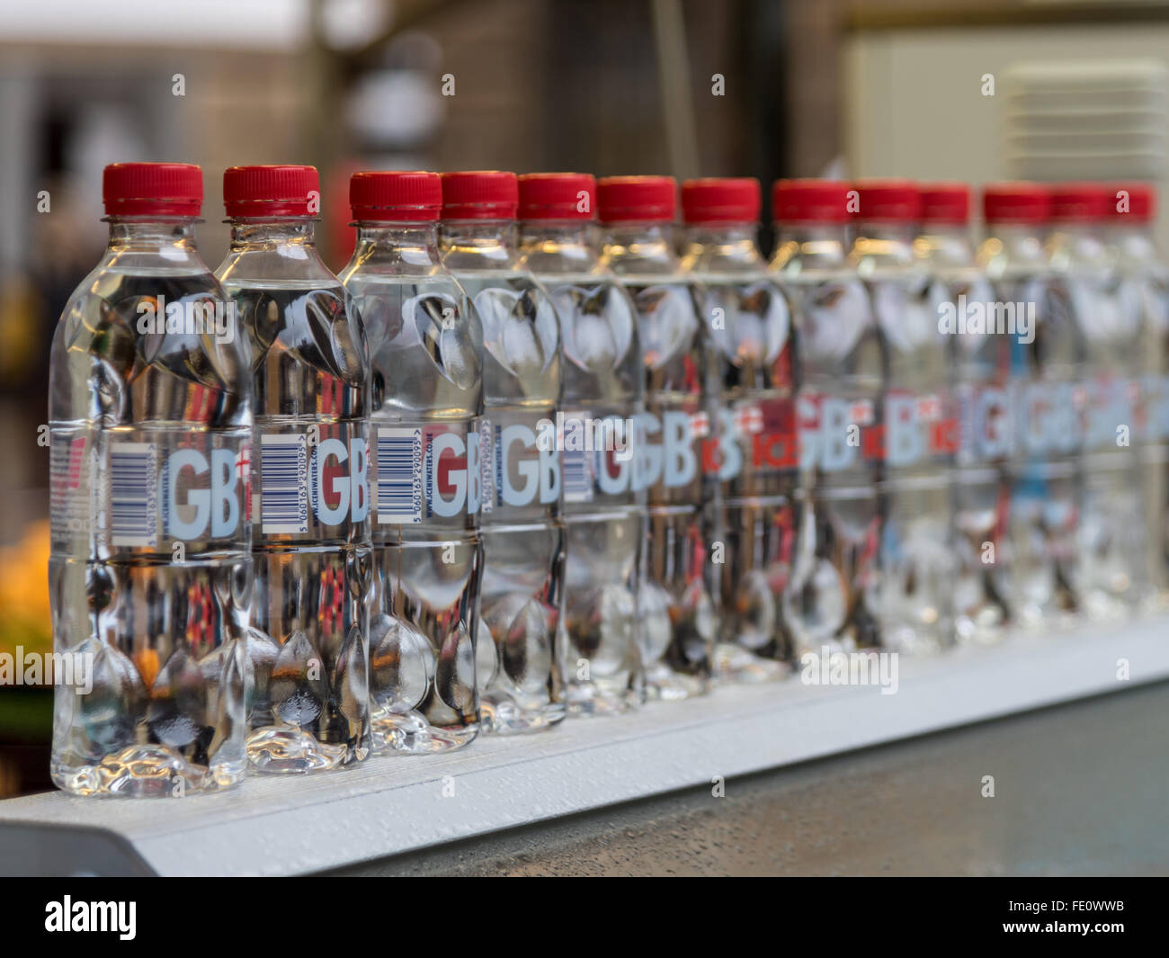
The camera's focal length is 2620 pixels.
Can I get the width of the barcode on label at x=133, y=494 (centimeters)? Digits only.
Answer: 1.4
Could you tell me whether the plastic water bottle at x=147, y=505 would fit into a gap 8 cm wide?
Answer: yep
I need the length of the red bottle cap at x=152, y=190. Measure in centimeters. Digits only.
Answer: 3.2
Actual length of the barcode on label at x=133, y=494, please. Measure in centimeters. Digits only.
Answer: 3.2
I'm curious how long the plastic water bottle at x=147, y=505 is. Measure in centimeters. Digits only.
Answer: 20.2
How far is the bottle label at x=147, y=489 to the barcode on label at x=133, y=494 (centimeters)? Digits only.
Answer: 0.5
